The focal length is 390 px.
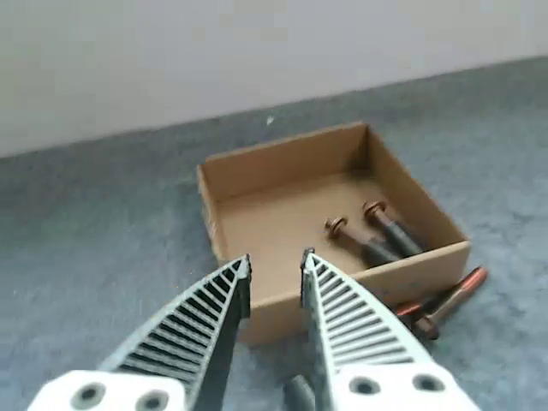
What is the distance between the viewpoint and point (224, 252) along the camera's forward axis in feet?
0.96

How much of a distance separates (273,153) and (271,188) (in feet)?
0.13

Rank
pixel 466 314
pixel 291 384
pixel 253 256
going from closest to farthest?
pixel 291 384
pixel 466 314
pixel 253 256

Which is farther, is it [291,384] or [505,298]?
[505,298]

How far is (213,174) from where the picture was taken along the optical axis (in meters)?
0.33

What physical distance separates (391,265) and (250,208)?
15.8 centimetres

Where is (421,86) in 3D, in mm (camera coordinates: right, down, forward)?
(181, -145, 474)

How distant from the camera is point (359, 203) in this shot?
1.118 feet

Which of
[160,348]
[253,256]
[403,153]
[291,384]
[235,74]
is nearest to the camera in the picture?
[160,348]

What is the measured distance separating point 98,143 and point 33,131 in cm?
6.9

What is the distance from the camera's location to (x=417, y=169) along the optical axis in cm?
36.9

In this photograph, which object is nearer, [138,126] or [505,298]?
[505,298]

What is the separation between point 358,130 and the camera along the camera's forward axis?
34.0cm

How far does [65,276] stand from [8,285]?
51mm

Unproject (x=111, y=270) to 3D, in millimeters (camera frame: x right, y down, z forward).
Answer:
(-137, 55, 328)

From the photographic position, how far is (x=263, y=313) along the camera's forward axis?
0.23 meters

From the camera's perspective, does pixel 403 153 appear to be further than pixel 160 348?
Yes

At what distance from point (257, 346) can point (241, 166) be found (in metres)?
0.15

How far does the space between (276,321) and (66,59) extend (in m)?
0.35

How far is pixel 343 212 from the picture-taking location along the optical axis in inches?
13.21

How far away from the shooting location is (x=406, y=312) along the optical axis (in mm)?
258

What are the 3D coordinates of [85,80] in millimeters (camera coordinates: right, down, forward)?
(-203, -134, 418)

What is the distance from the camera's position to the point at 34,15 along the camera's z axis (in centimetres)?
36.9
